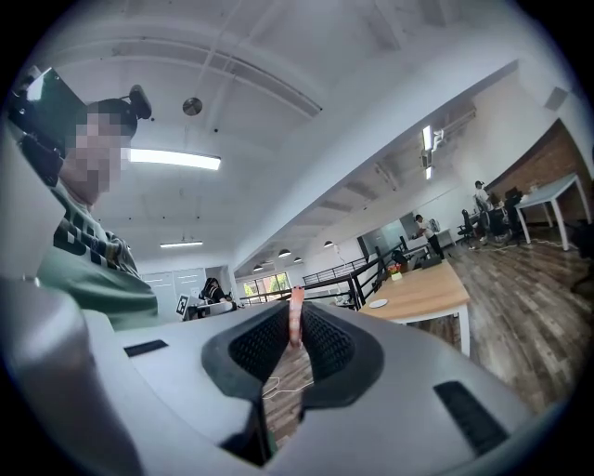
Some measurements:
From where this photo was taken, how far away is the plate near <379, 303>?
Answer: The plate near <379, 303> sits about 98.4 cm away.
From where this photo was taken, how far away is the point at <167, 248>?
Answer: The point at <167, 248> sits about 391.3 cm away.
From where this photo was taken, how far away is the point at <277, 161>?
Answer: The point at <277, 161> sits about 280.0 cm away.
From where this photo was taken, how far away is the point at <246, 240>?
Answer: The point at <246, 240> sits about 415.8 cm away.
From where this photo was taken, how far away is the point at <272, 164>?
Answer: The point at <272, 164> sits about 293.2 cm away.
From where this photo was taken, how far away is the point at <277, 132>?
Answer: The point at <277, 132> sits about 226.8 cm away.
